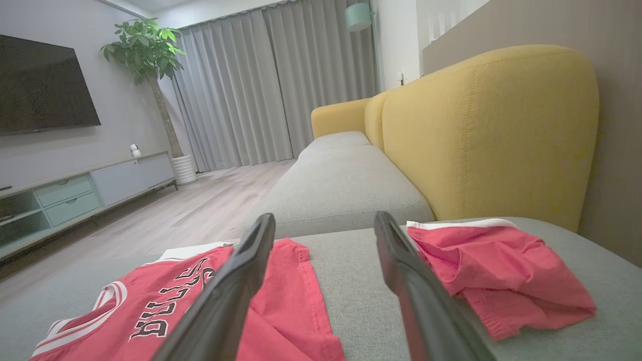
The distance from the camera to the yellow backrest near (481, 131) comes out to 0.5 m.
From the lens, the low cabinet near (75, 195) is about 1.9 m away.
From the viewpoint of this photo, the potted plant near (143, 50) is 2.7 m away.
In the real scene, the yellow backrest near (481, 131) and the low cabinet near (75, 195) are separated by 2.6 m, point to point.
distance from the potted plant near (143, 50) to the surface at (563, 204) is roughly 3.8 m
